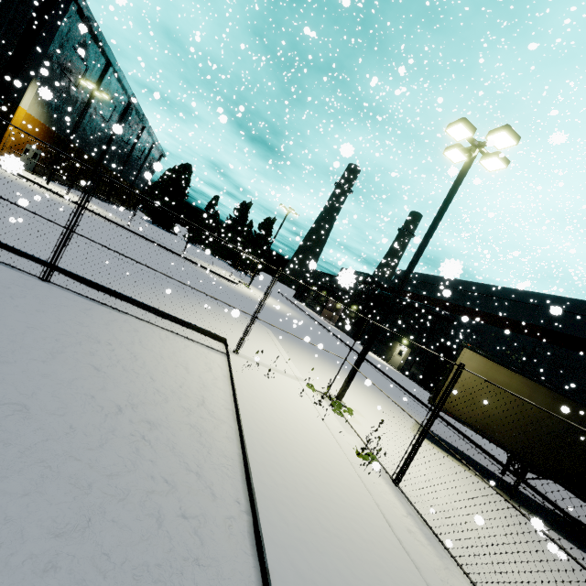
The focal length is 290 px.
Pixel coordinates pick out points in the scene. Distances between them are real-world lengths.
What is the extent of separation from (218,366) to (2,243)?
671 centimetres

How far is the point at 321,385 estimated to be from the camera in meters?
11.5

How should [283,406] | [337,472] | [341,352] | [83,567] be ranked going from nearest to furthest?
[83,567], [337,472], [283,406], [341,352]

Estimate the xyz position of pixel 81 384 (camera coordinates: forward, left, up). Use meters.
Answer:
(4.47, 3.22, -1.39)

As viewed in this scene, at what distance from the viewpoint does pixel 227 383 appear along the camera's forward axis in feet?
23.3

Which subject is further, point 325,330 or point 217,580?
point 325,330

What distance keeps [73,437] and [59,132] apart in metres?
41.7

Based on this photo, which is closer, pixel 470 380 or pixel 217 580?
pixel 217 580

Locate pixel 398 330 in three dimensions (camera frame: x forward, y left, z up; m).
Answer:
(33.66, -12.15, -4.26)

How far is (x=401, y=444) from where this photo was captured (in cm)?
975

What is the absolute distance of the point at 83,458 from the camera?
10.9 feet

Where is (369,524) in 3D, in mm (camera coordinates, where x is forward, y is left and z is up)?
(4543, -1185, -3585)

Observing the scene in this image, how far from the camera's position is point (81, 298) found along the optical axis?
741 cm

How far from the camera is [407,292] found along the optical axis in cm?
3522

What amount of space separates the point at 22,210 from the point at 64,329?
12.5 meters

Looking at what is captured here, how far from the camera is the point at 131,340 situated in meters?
6.66

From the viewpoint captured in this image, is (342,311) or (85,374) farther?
(342,311)

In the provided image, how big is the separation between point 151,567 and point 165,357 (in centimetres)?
448

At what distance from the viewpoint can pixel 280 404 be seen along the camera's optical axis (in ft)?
23.4

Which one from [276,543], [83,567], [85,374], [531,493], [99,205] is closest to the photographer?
[83,567]

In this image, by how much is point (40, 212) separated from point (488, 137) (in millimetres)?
20197

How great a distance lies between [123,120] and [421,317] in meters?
49.9

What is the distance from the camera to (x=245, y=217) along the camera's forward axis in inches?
2367
